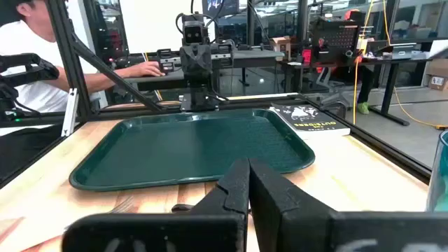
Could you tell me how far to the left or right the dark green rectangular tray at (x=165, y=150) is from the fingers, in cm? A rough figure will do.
15 cm to the left
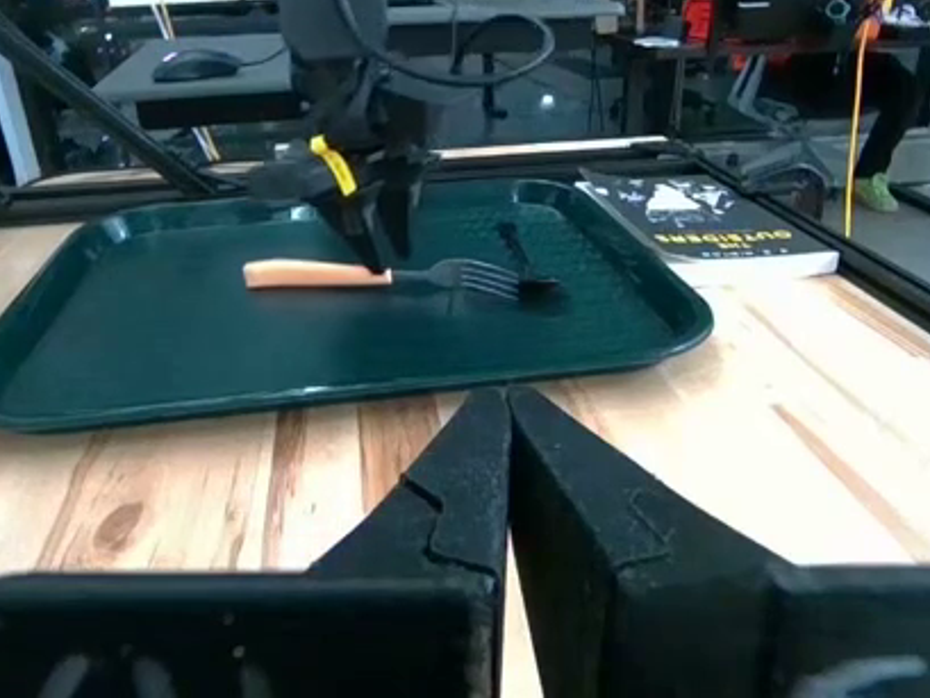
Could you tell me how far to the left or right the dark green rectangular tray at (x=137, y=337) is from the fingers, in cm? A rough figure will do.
21 cm to the left
